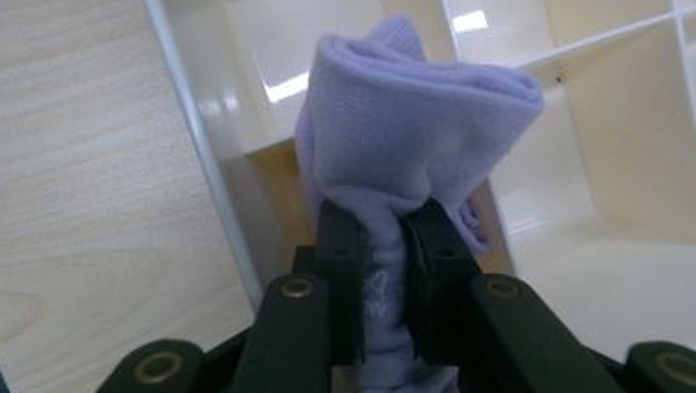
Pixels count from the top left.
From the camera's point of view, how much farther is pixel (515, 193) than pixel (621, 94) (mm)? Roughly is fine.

27 millimeters

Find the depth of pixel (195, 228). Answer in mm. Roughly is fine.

142 millimeters

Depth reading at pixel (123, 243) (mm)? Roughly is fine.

140 millimeters

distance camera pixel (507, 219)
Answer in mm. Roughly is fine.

153 millimeters

